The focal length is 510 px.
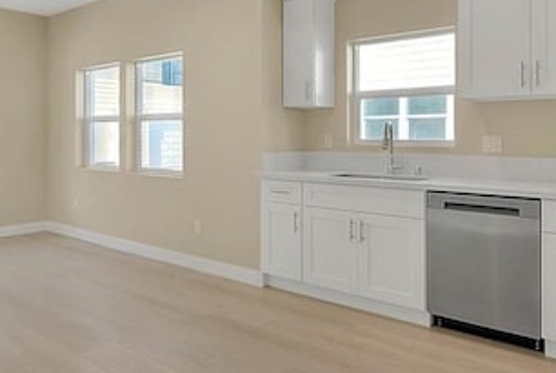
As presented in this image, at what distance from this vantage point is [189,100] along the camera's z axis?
4859 millimetres

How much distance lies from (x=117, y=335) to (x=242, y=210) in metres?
1.61

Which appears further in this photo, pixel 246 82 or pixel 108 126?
pixel 108 126

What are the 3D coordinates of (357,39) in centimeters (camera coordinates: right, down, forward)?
(67, -129, 437)

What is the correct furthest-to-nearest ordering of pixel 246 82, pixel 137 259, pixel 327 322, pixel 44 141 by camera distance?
pixel 44 141
pixel 137 259
pixel 246 82
pixel 327 322

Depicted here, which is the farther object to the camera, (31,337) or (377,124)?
(377,124)

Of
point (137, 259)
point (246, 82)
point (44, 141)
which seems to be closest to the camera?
point (246, 82)

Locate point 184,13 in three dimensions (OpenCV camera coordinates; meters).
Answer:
(-0.93, -1.71, 4.81)

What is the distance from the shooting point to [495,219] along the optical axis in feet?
10.7

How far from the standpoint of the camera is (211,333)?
3380 millimetres

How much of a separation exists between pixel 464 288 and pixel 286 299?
1.35 m

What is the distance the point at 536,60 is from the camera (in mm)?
3291

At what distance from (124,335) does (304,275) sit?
4.82ft

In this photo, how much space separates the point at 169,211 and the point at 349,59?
90.8 inches

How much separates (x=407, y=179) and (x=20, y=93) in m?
4.93

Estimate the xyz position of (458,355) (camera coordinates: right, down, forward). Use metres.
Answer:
(1.01, 0.94, 3.17)

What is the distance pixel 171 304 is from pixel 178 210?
4.36ft

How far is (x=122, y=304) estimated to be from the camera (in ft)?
12.7

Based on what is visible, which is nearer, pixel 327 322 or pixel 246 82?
pixel 327 322

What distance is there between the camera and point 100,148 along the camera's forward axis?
6.12 meters

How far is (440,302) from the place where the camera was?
3508 millimetres

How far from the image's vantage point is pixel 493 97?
3.48 meters

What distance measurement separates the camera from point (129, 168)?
5569mm
